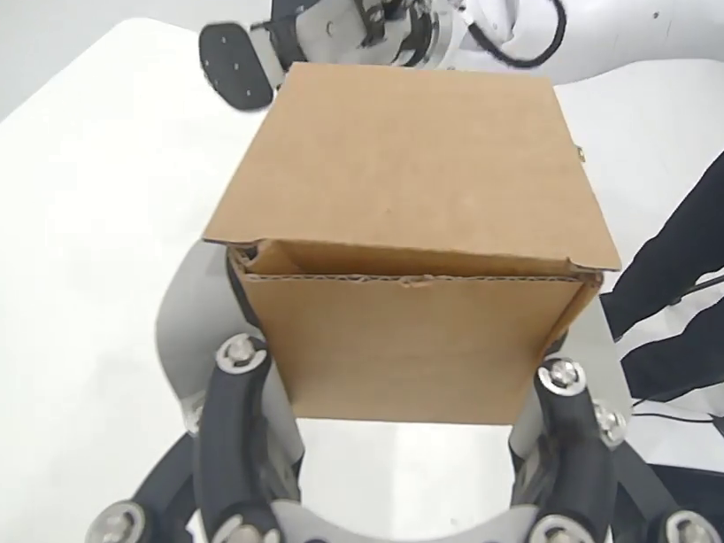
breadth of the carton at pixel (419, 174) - 3in
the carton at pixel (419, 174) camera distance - 4in
